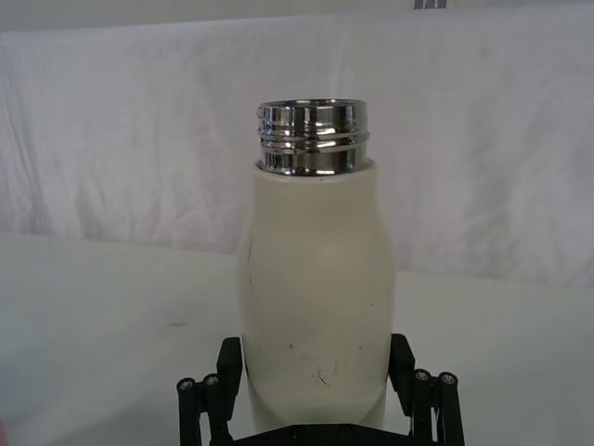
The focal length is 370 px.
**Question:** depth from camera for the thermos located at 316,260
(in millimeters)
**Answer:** The thermos located at 316,260 sits about 125 mm away.

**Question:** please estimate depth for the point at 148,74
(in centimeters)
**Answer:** Its depth is about 52.5 cm.

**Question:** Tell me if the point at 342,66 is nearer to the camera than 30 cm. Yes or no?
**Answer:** No

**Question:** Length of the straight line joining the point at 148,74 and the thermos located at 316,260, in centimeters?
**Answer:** Just about 51.5 cm.

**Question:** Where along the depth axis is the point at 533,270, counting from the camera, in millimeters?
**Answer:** Estimated at 501 mm.

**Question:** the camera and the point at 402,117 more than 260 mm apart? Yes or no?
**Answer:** Yes

